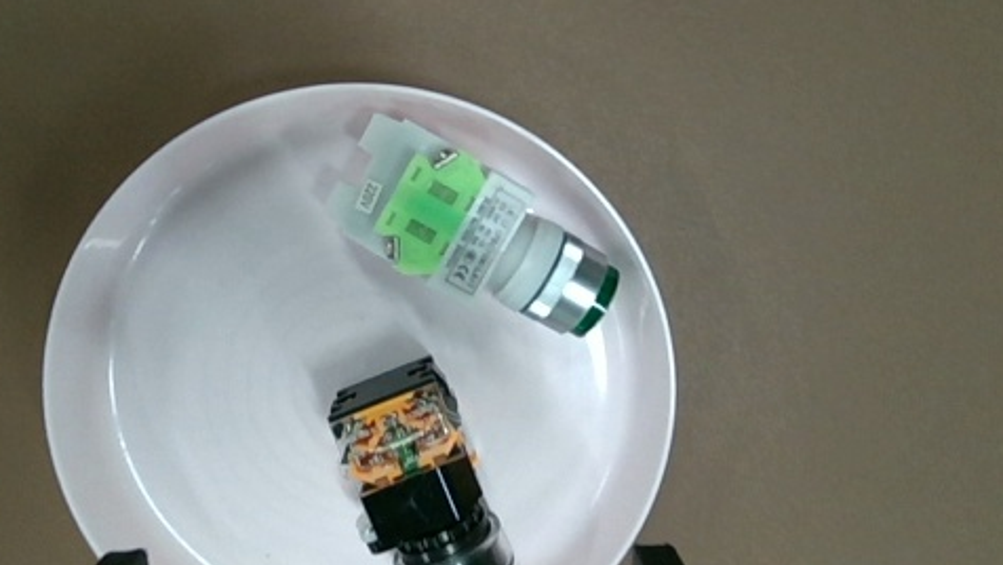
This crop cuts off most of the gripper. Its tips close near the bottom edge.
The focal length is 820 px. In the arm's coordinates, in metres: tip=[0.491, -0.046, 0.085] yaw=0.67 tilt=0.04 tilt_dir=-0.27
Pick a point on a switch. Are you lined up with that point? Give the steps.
Switch: at (416, 473)
Where the gripper would land: (398, 442)
Gap right in the image ≈ 0.005 m
Gap up in the image ≈ -0.009 m
Image right, in the arm's axes = (cos(yaw), sin(yaw)) = (cos(0.67), sin(0.67)) = (0.784, 0.621)
Image up, in the arm's axes = (-sin(yaw), cos(yaw)) = (-0.621, 0.784)
Move = gap right × image right + gap up × image up = 0.005 × (0.784, 0.621) + (-0.009) × (-0.621, 0.784) = (0.010, -0.004) m
Target = tip + move = (0.491, -0.046) + (0.010, -0.004) = (0.501, -0.050) m
Distance to move = √(0.010² + (-0.004)²) = 0.011 m
Lined up (within 0.02 m)? 0.011 < 0.02, so yes
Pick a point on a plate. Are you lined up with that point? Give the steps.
Plate: at (146, 388)
Where the gripper would land: (398, 442)
Gap right in the image ≈ -0.077 m
Gap up in the image ≈ 0.009 m
Image right, in the arm's axes = (cos(yaw), sin(yaw)) = (cos(0.67), sin(0.67)) = (0.784, 0.621)
Image up, in the arm's axes = (-sin(yaw), cos(yaw)) = (-0.621, 0.784)
Move = gap right × image right + gap up × image up = -0.077 × (0.784, 0.621) + 0.009 × (-0.621, 0.784) = (-0.066, -0.041) m
Target = tip + move = (0.491, -0.046) + (-0.066, -0.041) = (0.425, -0.087) m
Distance to move = √((-0.066)² + (-0.041)²) = 0.078 m
Lined up (within 0.02 m)? 0.078 ≥ 0.02, so no
